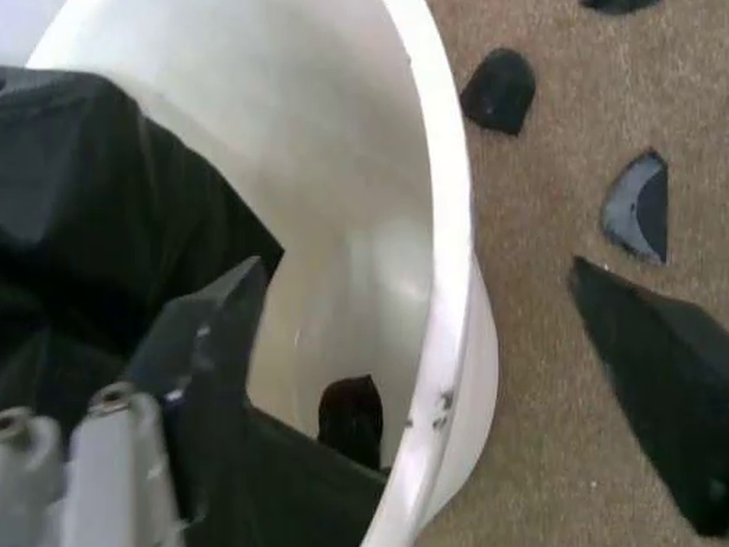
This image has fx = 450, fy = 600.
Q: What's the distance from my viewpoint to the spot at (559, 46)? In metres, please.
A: About 0.40 metres.
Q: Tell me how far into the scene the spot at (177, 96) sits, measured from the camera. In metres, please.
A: About 0.25 metres.
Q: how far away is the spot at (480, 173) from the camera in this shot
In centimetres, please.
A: About 41 centimetres.
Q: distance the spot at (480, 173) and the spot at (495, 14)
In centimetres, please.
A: About 12 centimetres.
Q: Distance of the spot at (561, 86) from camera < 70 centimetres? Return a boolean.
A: True
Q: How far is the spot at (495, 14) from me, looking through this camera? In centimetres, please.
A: About 43 centimetres.
